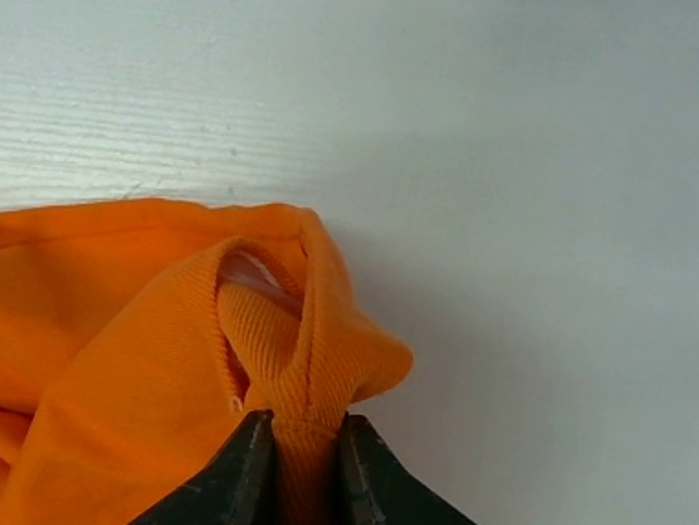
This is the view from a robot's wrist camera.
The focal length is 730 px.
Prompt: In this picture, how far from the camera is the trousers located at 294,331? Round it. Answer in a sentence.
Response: Along the camera's viewing axis, the trousers located at 294,331 are 16 cm out.

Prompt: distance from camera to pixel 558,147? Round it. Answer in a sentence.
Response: The camera sees pixel 558,147 at a depth of 35 cm.

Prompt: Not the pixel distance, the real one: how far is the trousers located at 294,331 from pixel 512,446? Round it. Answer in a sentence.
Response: The estimated distance from pixel 512,446 to the trousers located at 294,331 is 23 cm.

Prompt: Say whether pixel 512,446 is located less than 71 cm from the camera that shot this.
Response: yes

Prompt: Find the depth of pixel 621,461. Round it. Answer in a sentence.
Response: The depth at pixel 621,461 is 36 cm.

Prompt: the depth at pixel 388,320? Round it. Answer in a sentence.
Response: From the viewpoint of this photo, pixel 388,320 is 35 cm away.

